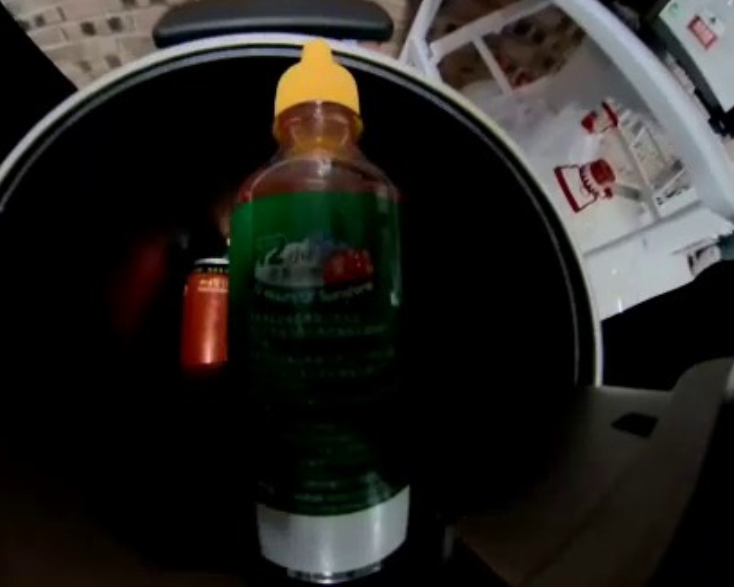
Operator: Give the 3D distance separating the surface at <401, 45> and the surface at <271, 20>.
(A) 48.6 centimetres
(B) 26.0 centimetres
(C) 7.4 centimetres
(D) 13.9 centimetres
Robot: A
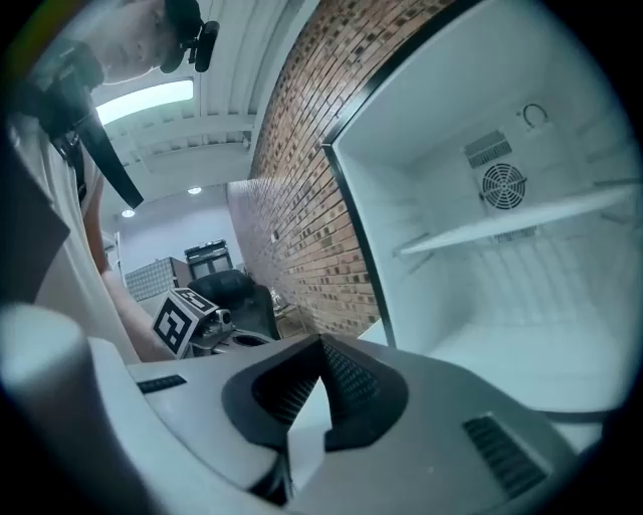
Operator: Give the 3D distance separating the surface at <225, 342> and the surface at <319, 151>.
(A) 89.4 centimetres
(B) 154.3 centimetres
Robot: A
